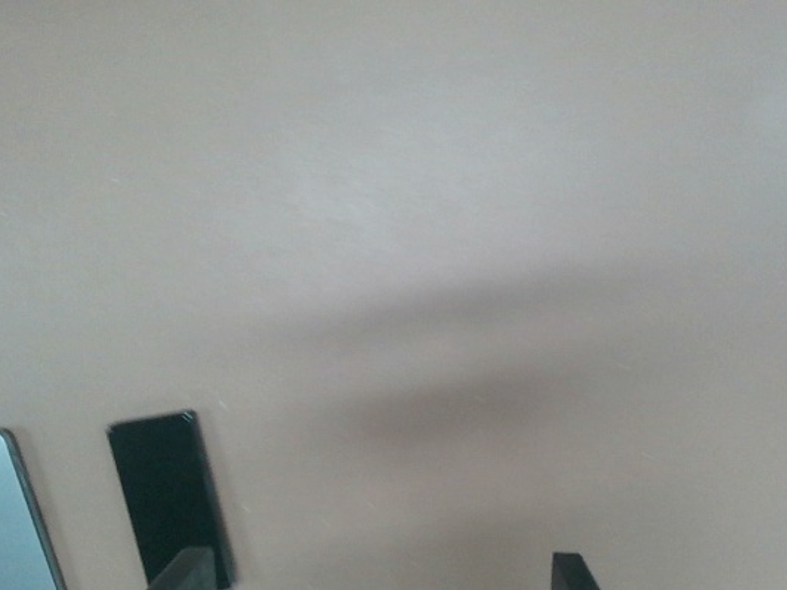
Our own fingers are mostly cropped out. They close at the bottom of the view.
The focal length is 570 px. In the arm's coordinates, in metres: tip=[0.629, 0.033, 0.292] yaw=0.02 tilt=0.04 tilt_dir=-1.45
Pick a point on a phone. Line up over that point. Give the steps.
Phone: pixel (161, 462)
Going straight down, the gripper lands at: (407, 373)
Gap right in the image ≈ -0.201 m
Gap up in the image ≈ -0.071 m
Image right, in the arm's axes = (cos(yaw), sin(yaw)) = (cos(0.02), sin(0.02)) = (1.000, 0.020)
Image up, in the arm's axes = (-sin(yaw), cos(yaw)) = (-0.020, 1.000)
Move = gap right · image right + gap up · image up = -0.201 · (1.000, 0.020) + (-0.071) · (-0.020, 1.000) = (-0.200, -0.075) m
New position = tip + move = (0.629, 0.033) + (-0.200, -0.075) = (0.429, -0.042) m
Length of the move = √((-0.200)² + (-0.075)²) = 0.214 m
Already lined up (within 0.02 m)? 0.214 ≥ 0.02, so no
